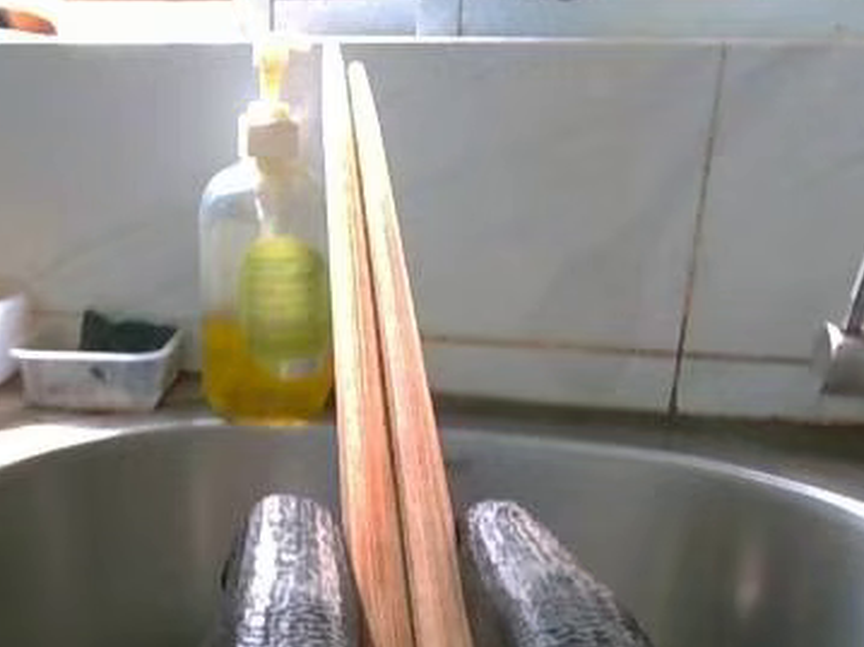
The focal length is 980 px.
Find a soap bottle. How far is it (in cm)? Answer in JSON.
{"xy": [268, 374], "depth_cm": 50.3}
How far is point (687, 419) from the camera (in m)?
0.518
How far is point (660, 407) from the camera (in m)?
0.529
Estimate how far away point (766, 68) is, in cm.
46.8
